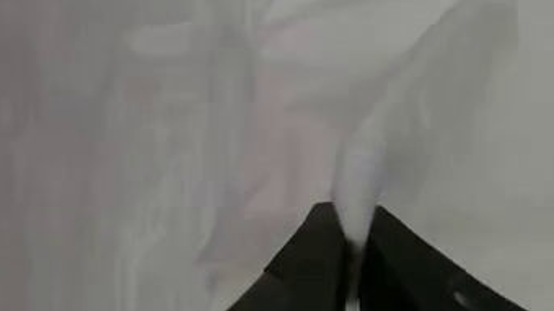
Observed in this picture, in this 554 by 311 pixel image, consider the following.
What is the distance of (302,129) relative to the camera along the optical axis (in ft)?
0.70

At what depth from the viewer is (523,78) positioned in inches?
7.83

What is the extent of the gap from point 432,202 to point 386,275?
13.0cm

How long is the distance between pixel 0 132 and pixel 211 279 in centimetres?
12.0

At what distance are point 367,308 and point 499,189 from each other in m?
0.13

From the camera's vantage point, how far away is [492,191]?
0.641ft

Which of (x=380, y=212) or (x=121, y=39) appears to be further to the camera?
(x=121, y=39)

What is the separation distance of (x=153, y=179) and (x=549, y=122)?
0.16m

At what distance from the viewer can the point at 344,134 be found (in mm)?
210

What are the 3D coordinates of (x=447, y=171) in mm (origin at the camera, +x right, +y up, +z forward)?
(65, -6, 200)

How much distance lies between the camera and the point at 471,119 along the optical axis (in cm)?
20.1

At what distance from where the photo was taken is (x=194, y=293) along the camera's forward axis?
214 mm

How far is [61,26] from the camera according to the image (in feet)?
0.81

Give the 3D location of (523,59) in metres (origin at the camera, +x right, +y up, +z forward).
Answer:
(0.096, 0.038, 0.200)

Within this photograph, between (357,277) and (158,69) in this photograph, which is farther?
(158,69)

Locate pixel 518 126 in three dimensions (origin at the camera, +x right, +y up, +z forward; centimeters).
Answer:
(9.3, 1.1, 19.7)

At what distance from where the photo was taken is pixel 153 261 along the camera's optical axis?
219 mm

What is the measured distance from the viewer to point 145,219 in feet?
0.73

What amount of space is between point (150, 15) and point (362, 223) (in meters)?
0.18

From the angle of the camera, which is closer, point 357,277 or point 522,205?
point 357,277

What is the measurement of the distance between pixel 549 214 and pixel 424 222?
45 millimetres
